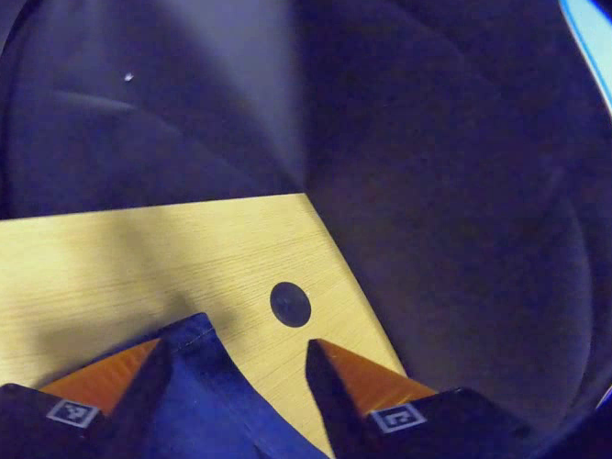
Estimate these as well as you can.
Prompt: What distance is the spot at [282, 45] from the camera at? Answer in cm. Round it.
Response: 29 cm.

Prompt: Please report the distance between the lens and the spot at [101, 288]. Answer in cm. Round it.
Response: 18 cm.

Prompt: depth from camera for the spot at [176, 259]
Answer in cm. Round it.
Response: 24 cm.

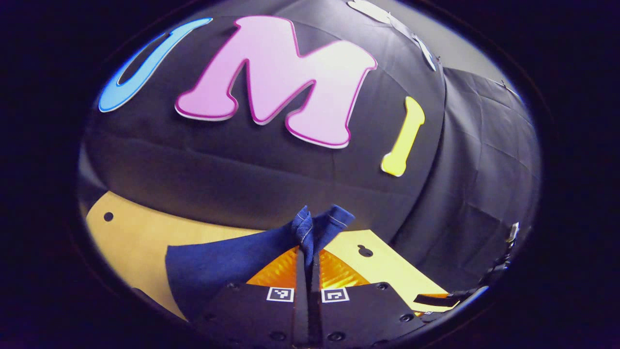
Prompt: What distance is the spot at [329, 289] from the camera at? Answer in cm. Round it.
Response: 7 cm.

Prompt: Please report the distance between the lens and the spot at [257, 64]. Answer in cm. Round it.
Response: 19 cm.

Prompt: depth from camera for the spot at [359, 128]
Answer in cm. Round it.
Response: 33 cm.

